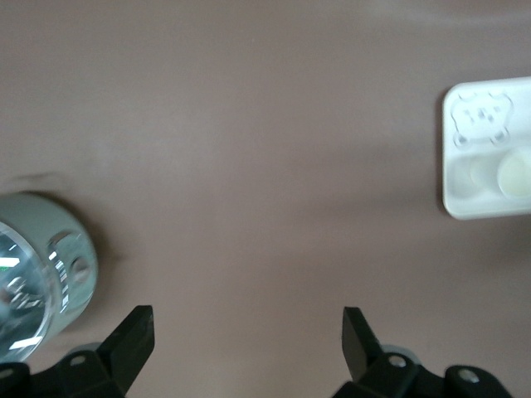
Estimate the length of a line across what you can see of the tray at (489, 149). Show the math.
True size ~ 23.0 cm
Opposite edges: (486, 81), (486, 217)
Apparent size = 217 - 81 = 136 px
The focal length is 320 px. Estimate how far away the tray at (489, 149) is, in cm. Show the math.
Depth = focal length * true size / apparent size = 320 * 23.0 / 136 = 54.1 cm
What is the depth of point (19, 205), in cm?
47.3
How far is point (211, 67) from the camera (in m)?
0.517
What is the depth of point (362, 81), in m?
0.524
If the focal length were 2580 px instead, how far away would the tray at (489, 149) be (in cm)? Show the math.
Depth = focal length * true size / apparent size = 2580 * 23.0 / 136 = 436.3 cm
